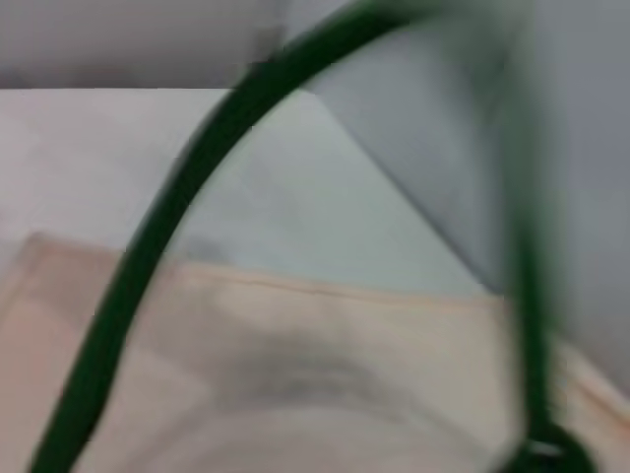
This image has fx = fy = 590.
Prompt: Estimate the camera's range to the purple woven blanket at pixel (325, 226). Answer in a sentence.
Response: I can't find the purple woven blanket in this picture.

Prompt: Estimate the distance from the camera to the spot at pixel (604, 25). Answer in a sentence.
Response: It's 0.354 meters away.

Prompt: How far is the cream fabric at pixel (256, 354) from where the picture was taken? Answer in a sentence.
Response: That's 0.360 meters.

